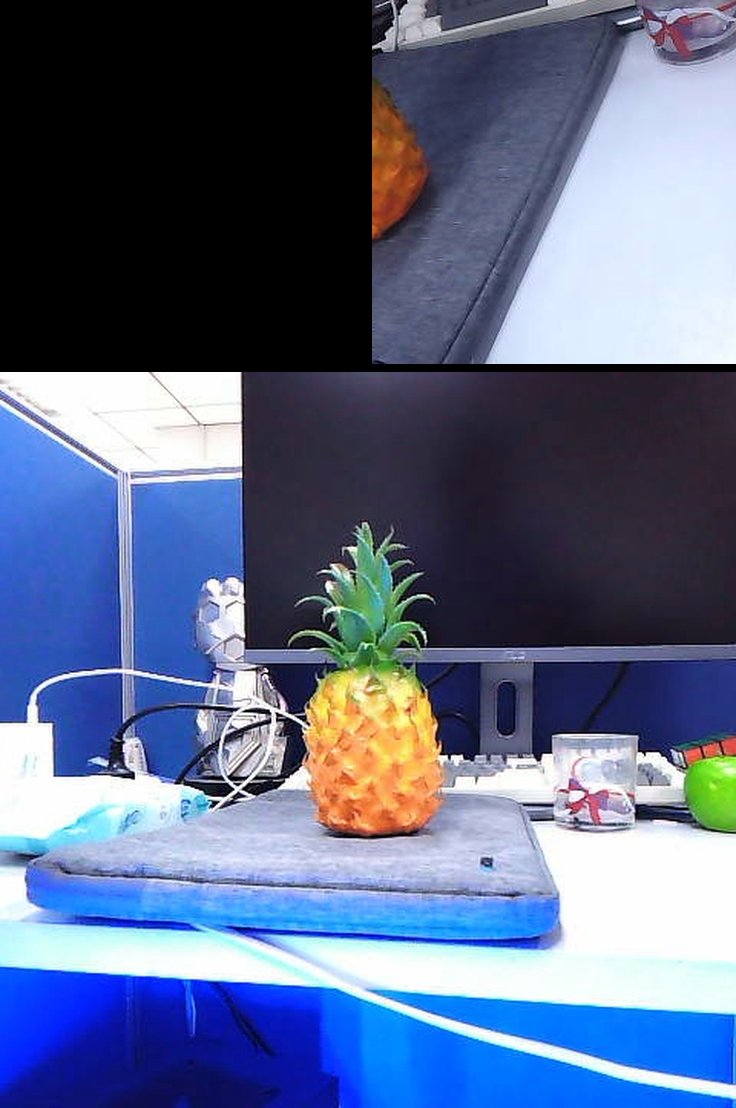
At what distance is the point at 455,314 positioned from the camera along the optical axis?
1.075 feet

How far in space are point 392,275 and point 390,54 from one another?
32.7cm

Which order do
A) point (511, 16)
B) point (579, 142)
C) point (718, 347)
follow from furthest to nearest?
point (511, 16) > point (579, 142) > point (718, 347)

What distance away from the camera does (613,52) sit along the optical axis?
50.1cm

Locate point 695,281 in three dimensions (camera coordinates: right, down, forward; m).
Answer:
(0.069, 0.049, 0.314)

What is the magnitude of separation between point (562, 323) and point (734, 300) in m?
0.086

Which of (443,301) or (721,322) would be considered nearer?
(721,322)

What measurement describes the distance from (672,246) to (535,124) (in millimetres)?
144

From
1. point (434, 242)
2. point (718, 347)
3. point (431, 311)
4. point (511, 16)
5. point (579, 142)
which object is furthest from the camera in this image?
point (511, 16)

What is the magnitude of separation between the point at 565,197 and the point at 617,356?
0.127m

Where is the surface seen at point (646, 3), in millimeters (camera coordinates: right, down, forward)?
(64, -123, 440)

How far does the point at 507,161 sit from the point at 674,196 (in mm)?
113

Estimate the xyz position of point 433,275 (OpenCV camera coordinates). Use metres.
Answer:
(-0.068, 0.053, 0.358)

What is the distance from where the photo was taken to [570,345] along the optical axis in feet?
1.033

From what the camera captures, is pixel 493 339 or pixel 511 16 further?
pixel 511 16

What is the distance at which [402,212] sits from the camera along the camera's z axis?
40.0 centimetres

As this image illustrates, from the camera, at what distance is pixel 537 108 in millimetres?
449

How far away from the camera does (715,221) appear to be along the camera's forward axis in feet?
1.109

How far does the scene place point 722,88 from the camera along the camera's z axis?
0.424 m

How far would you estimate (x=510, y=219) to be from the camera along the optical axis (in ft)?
1.218

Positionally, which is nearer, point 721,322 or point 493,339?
point 721,322

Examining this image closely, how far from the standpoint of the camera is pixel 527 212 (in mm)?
377

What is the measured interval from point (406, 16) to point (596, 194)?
1.192 ft
